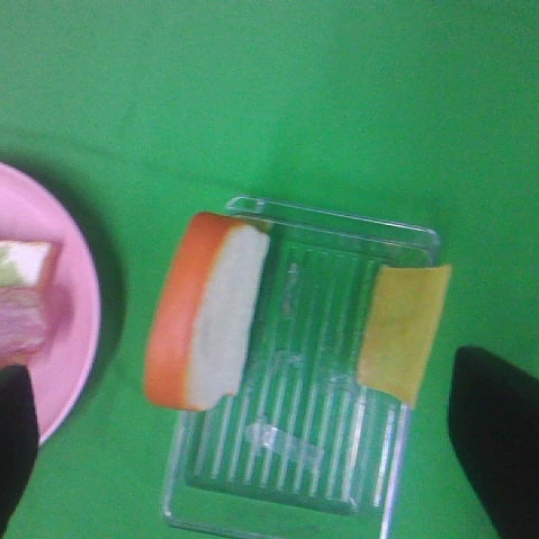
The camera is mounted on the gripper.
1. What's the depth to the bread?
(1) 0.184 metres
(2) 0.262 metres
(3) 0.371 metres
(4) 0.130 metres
2
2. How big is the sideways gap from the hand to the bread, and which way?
left: 0.008 metres
